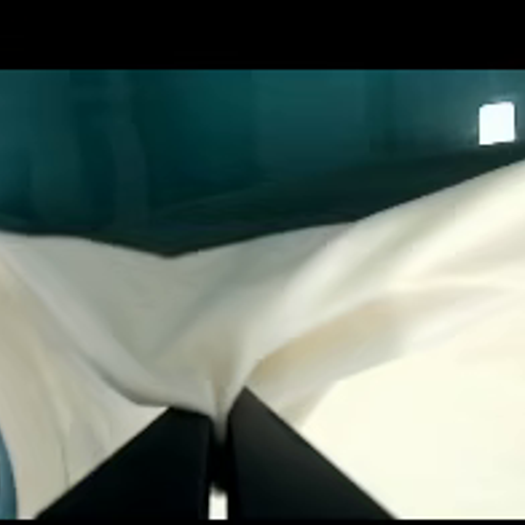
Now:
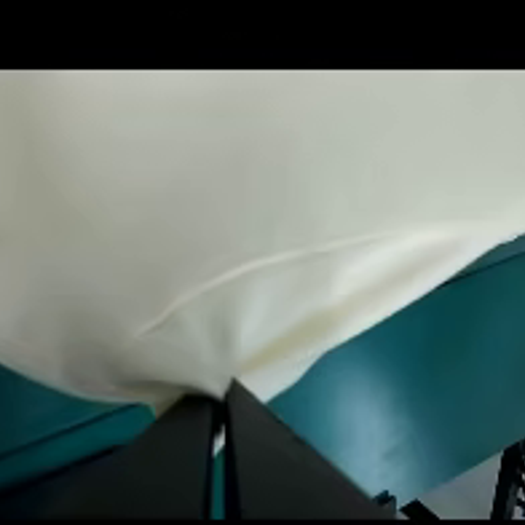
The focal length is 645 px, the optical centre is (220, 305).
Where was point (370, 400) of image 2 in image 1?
out of view
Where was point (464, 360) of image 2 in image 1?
out of view
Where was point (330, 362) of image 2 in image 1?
out of view
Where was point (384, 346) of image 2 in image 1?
out of view
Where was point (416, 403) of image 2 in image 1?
out of view
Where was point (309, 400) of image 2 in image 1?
out of view
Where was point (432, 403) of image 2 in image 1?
out of view
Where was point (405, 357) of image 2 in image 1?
out of view
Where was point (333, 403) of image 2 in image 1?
out of view
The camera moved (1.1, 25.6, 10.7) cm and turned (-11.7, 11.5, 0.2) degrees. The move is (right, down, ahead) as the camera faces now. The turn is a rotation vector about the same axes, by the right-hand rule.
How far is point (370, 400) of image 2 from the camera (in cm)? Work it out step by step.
In image 1: out of view, so can't triangulate
Depth ~ 44.2 cm
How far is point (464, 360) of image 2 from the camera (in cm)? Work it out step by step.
In image 1: out of view, so can't triangulate
Depth ~ 47.8 cm
